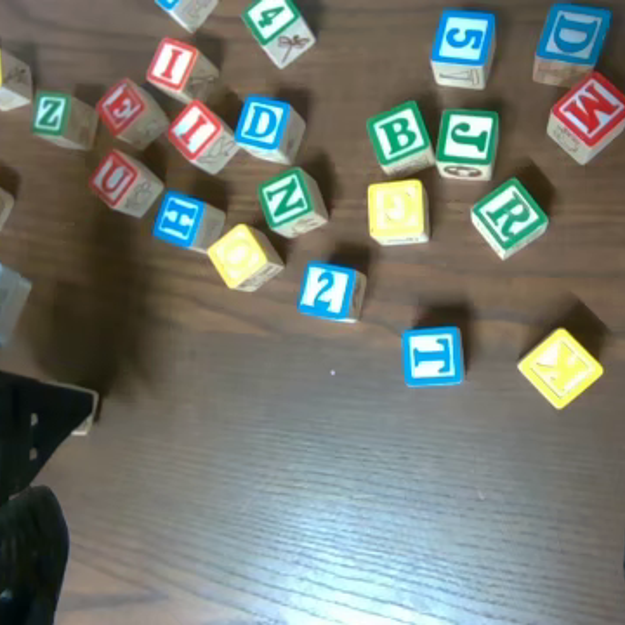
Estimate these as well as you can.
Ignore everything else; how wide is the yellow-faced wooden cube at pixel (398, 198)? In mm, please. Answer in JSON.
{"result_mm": 32}
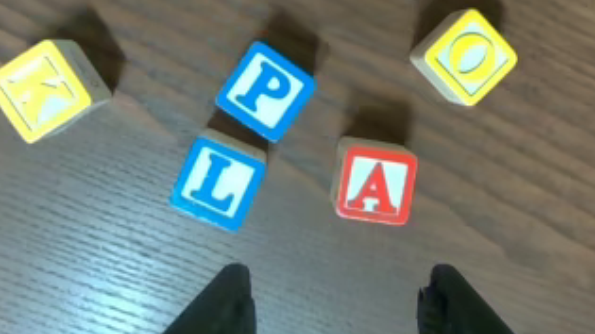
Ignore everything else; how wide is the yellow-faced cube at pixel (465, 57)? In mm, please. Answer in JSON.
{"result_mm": 33}
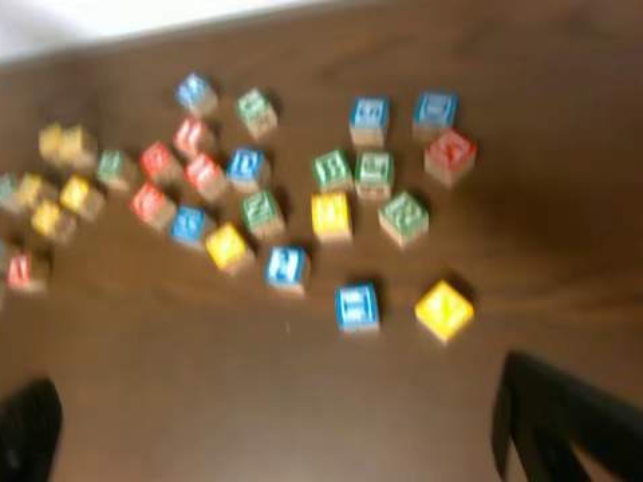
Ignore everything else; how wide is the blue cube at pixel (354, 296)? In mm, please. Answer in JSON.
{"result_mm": 31}
